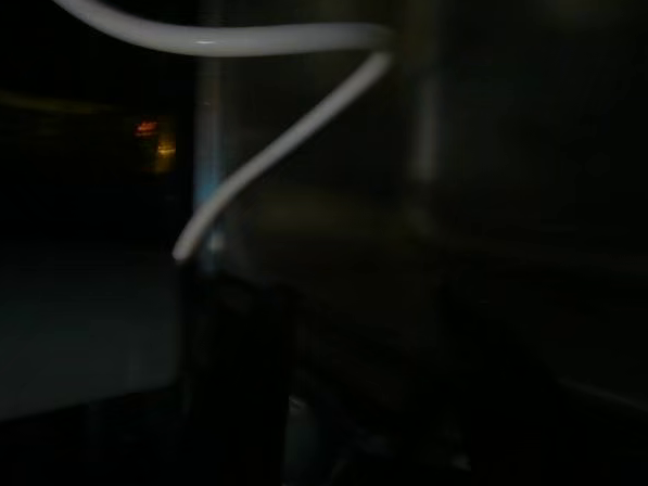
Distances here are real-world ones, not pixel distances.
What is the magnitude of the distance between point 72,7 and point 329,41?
111mm

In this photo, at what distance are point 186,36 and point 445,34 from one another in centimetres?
26.6

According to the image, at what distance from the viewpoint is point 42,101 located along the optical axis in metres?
0.301

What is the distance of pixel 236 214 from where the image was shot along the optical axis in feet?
1.018

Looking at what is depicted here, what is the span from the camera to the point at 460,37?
1.179ft

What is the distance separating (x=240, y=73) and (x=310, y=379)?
242 mm

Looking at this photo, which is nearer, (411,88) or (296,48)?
(296,48)

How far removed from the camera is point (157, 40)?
6.97 inches

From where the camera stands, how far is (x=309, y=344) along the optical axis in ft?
0.510

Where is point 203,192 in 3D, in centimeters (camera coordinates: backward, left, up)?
(-32.6, 8.8, 3.7)

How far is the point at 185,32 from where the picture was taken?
17.4 centimetres

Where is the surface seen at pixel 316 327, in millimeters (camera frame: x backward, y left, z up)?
(-162, 3, -30)

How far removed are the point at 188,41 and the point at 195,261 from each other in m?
0.184

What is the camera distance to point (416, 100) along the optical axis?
0.379m

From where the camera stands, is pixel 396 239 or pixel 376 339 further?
pixel 396 239

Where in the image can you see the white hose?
[278, 151]

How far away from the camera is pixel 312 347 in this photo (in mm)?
154
